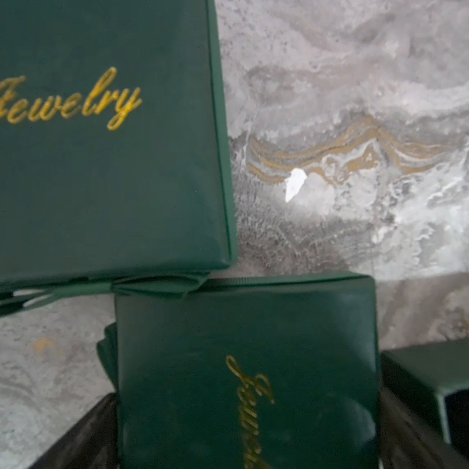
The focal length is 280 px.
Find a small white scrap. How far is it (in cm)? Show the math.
Location: (295, 179)
Edge pixels: (285, 197), (302, 169)
Size in the image = √((302 - 285)² + (197 - 169)²) = 33 px
Physical size ≈ 1.2 cm
Distance from the camera = focal length · physical size / size in the image = 280 · 1.2 / 33 = 10.2 cm
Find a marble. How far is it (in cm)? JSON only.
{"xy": [449, 118], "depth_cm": 10.7}
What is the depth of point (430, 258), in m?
0.107
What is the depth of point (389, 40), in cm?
10.7
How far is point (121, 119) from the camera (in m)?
0.070
